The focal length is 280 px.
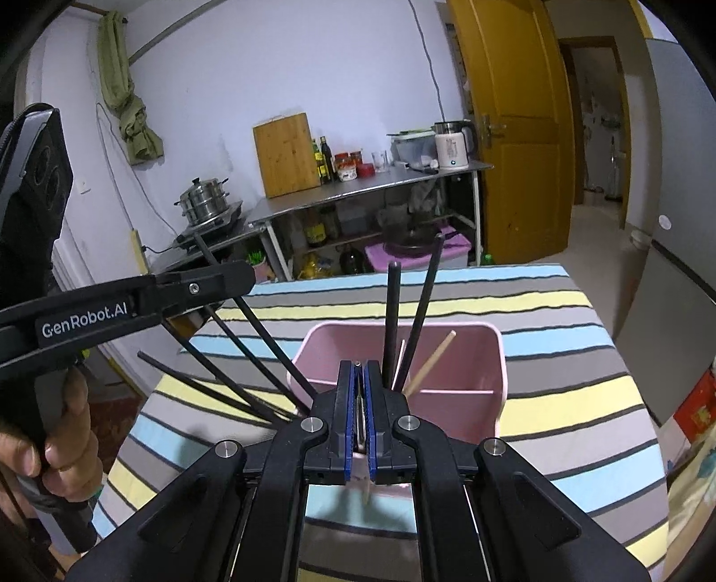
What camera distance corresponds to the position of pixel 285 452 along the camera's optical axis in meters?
0.065

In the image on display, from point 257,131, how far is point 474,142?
3.745ft

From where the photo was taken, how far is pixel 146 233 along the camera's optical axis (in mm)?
1192

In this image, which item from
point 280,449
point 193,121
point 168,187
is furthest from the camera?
point 168,187

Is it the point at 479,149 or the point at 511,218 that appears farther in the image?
the point at 511,218

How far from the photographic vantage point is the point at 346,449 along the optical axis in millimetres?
70

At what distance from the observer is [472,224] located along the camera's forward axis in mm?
1364

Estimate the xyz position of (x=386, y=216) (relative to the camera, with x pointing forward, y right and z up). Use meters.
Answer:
(1.514, 0.172, 0.481)

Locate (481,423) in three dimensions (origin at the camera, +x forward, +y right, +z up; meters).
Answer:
(0.167, 0.089, -0.087)

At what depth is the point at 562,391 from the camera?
0.783 feet

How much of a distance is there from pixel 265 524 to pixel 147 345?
1.470 m

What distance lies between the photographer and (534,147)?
46.56 inches

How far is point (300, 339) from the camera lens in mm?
428

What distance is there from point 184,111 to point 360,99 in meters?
1.038

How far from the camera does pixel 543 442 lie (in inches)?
8.04

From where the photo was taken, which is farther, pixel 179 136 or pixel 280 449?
pixel 179 136

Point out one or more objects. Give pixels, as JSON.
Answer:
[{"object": "thin pale chopstick", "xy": [366, 485]}, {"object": "pink divided basket", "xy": [447, 329]}]

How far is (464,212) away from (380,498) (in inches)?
61.00
